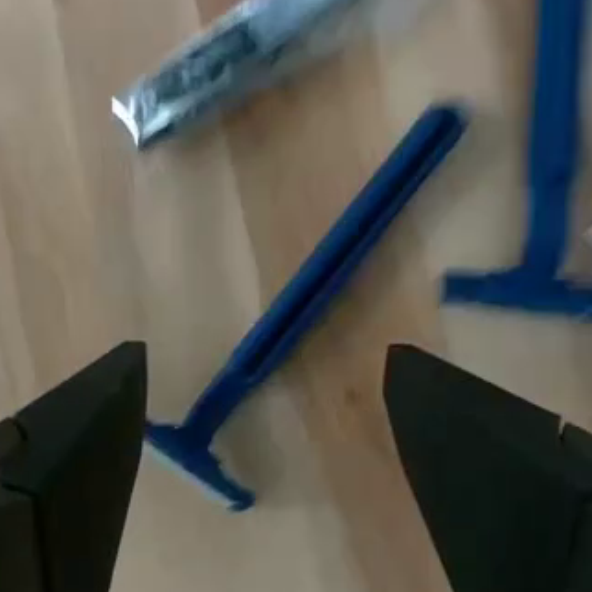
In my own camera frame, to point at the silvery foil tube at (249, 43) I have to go up.
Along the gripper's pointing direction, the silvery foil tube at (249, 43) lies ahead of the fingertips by 2.8 inches.
